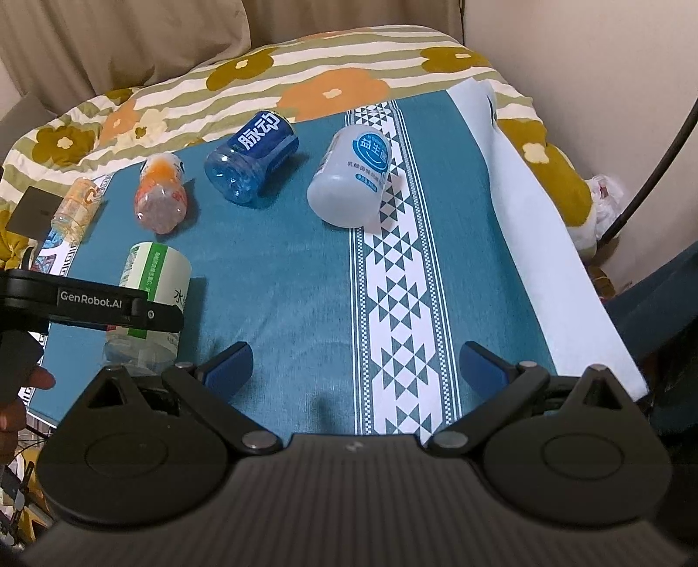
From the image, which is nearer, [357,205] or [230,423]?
[230,423]

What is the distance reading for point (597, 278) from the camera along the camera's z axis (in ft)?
2.086

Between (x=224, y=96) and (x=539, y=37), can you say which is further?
(x=224, y=96)

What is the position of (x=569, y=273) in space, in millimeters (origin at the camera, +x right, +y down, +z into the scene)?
(135, 4, 172)

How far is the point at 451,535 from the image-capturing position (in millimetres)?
33

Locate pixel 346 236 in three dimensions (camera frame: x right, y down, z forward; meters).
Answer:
(-0.006, -0.027, 0.278)

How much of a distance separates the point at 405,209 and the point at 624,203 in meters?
0.593

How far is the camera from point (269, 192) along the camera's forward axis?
0.321 meters

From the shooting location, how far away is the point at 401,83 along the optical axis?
0.736m

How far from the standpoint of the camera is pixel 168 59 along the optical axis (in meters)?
1.087

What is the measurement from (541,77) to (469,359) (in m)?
0.950

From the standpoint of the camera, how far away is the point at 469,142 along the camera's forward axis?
1.054 feet

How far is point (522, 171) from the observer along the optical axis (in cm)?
21.9

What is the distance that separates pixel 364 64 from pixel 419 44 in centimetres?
24.7

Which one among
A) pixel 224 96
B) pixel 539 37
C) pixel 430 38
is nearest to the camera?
pixel 539 37

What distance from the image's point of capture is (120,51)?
0.968m

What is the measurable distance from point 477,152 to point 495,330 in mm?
194

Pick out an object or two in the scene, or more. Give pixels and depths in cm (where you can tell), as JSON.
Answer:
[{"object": "cloth", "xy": [284, 284], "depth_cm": 26.1}, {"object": "white patterned band", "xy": [392, 305]}, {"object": "black cable", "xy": [666, 161]}]
